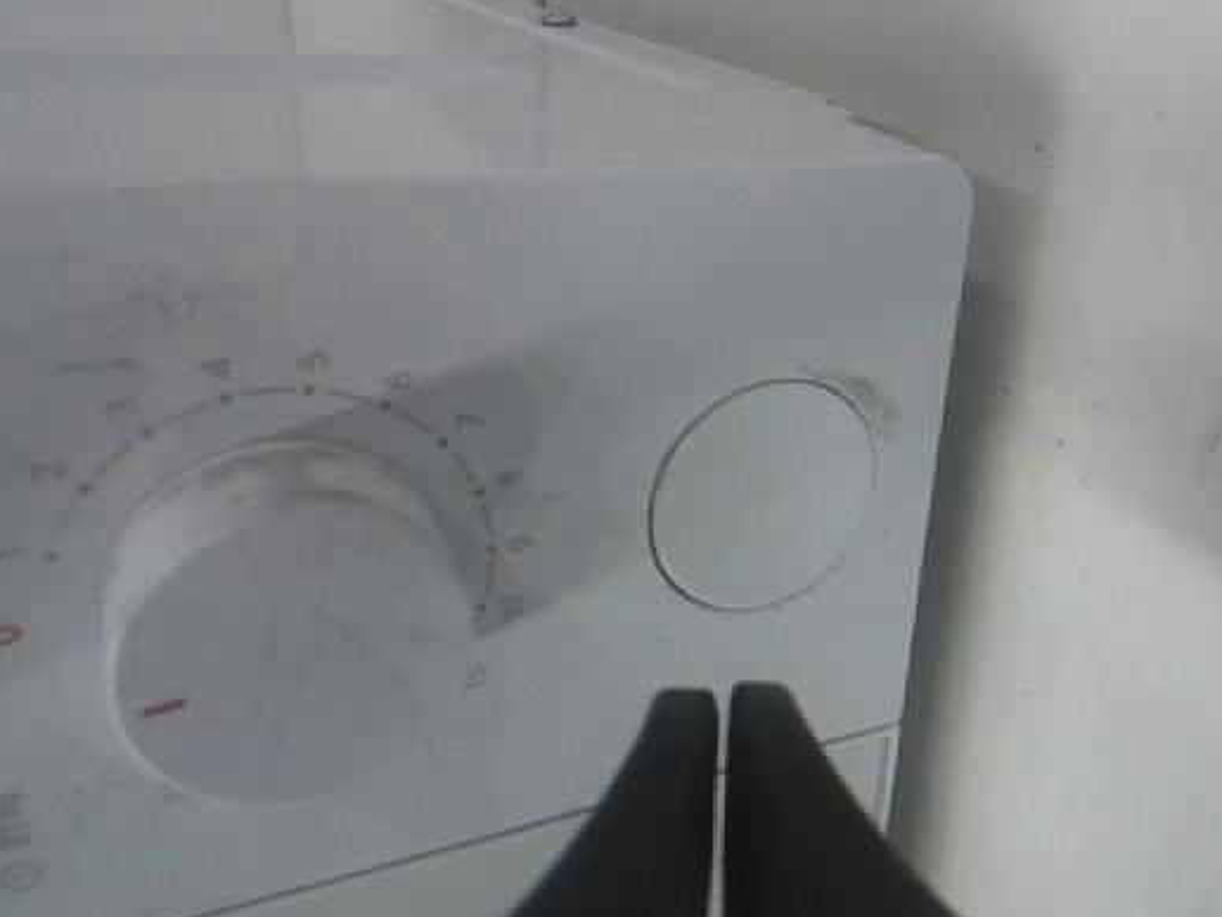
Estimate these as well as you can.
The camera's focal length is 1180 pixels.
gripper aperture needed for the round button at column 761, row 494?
3.6 centimeters.

